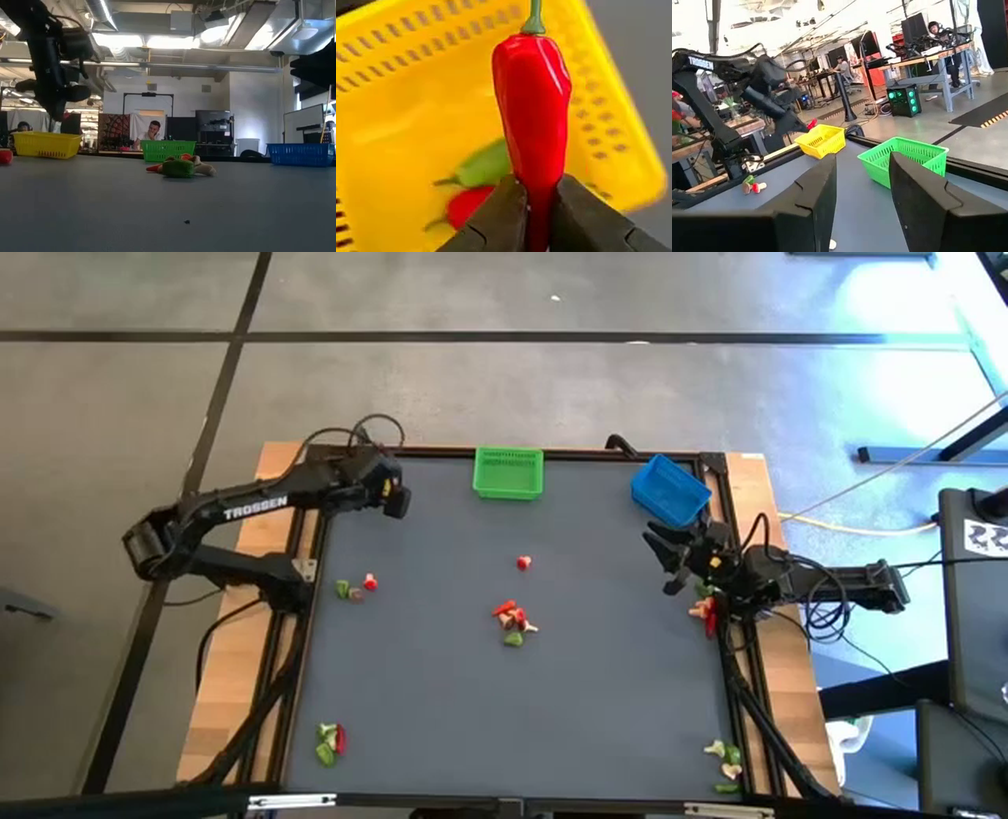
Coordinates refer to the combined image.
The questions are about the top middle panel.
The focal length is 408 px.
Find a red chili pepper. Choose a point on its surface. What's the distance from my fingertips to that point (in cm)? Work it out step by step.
Where the fingertips would meet: at (526, 196), depth ~ 11.0 cm
Red chili pepper: at (532, 109), depth ~ 9.3 cm
Ahead = object depth - fingertip depth = 9.3 - 11.0 = -1.7 cm
Right of the fingertips ~ 0.0 cm
Down from the fingertips ~ -2.3 cm
Straight-line distance = sqrt(ahead**2 + right**2 + down**2) = sqrt((-1.7)**2 + 0.0**2 + (-2.3)**2) = 2.9 cm
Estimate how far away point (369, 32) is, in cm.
17.9
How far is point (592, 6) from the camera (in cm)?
22.2
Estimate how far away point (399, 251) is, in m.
0.206
